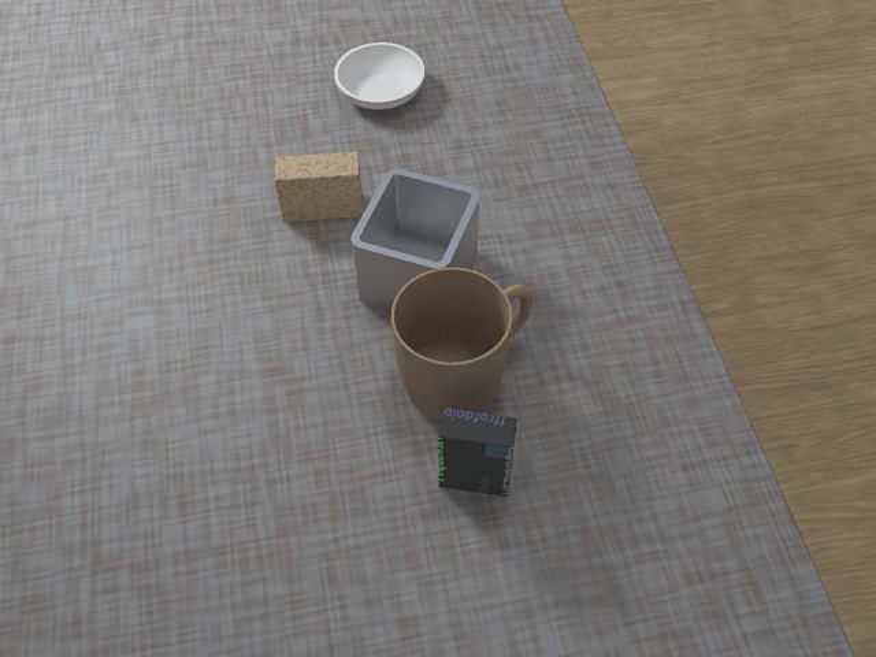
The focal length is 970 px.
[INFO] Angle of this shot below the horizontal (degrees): 54°
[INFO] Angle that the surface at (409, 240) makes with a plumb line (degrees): 88°
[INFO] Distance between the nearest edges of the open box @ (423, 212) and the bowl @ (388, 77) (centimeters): 14.0 cm
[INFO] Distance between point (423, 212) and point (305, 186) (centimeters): 10.5 cm
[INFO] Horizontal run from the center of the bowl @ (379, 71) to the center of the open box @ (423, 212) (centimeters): 23.9 cm
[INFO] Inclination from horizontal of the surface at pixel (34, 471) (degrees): 0°
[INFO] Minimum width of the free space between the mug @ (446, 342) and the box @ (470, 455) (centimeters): 2.7 cm
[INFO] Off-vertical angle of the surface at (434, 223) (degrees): 0°
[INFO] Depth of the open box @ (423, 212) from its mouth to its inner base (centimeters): 6.9 cm
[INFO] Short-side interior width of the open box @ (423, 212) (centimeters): 6.9 cm
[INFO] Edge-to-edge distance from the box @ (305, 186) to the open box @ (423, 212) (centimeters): 3.2 cm
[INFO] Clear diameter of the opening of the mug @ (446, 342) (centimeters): 8.3 cm
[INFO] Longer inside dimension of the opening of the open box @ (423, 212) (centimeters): 7.7 cm
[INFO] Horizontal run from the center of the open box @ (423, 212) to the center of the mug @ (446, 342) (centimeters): 11.0 cm
